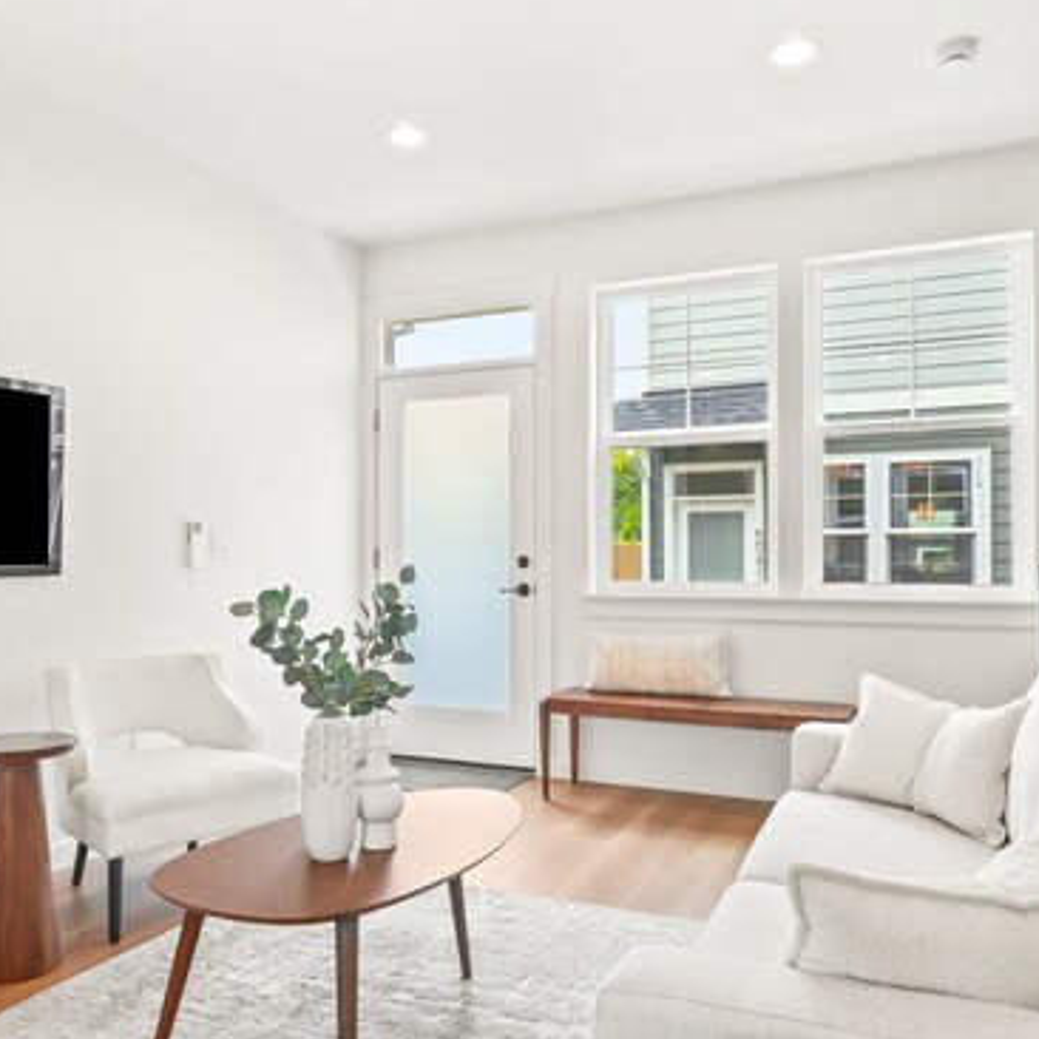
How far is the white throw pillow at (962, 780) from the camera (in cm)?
237.5
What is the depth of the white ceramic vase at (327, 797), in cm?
212.3
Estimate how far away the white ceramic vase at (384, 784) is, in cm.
221.1
